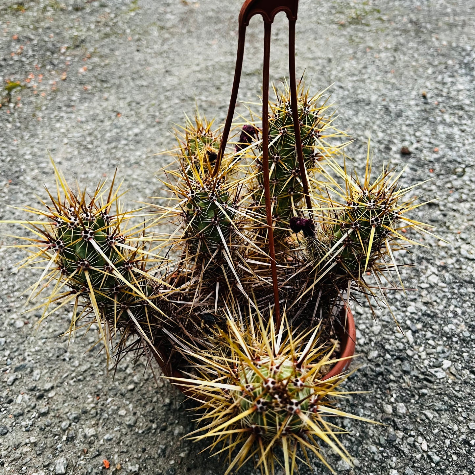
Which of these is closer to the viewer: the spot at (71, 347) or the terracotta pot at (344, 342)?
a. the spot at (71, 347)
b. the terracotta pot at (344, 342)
b
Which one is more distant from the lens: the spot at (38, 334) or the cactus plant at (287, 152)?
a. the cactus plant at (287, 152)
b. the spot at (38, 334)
b
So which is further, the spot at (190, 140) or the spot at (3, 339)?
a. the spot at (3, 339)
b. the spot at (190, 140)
a
